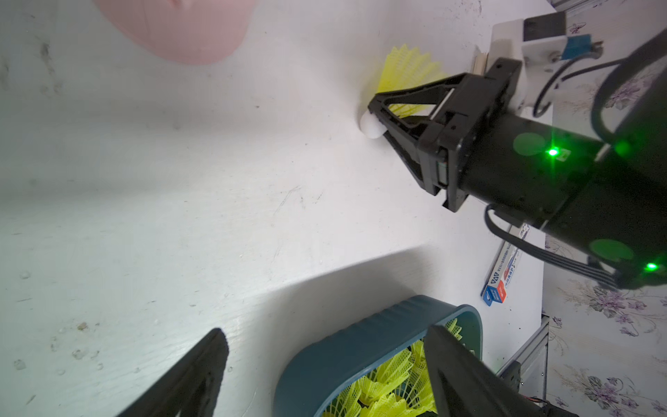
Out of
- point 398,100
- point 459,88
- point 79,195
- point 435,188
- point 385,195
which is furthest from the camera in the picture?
point 385,195

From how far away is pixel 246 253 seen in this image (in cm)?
18.2

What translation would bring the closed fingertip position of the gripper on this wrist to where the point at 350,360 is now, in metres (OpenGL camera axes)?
(0.016, -0.064, -0.088)

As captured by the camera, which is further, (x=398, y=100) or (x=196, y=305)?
(x=398, y=100)

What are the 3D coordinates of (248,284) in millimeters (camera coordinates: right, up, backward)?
(-64, -58, -184)

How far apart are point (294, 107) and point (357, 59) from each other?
8.5cm

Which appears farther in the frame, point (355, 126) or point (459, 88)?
point (355, 126)

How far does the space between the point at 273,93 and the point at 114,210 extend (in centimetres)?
12.7

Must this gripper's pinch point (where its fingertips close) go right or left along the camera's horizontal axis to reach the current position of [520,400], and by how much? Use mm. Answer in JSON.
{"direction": "right", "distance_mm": 49}

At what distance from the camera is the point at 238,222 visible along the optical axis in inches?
6.95

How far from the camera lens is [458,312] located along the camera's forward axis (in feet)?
0.770

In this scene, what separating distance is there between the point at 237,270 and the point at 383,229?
0.506 ft

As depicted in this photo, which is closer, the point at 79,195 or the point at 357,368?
the point at 79,195

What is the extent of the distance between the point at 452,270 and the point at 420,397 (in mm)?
164

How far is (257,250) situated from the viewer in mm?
186

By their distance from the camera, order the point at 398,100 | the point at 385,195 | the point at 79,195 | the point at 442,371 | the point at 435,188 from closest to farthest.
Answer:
1. the point at 442,371
2. the point at 79,195
3. the point at 435,188
4. the point at 398,100
5. the point at 385,195

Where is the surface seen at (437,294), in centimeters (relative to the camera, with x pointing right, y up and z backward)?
(15.2, -11.8, -33.0)

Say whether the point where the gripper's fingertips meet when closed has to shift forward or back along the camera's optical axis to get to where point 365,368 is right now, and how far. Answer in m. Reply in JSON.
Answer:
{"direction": "forward", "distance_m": 0.076}

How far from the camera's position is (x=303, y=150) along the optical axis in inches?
7.89

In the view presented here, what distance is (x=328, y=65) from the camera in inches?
8.15

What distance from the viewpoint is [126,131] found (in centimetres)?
13.9

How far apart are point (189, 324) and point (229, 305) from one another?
1.06 inches

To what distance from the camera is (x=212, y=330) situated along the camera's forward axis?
3.49 inches

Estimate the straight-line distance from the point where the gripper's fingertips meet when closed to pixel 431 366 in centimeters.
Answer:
4.1

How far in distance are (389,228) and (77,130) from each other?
0.256 metres

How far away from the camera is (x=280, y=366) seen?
205 millimetres

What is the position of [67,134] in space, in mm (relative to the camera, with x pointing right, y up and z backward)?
(-142, 36, -126)
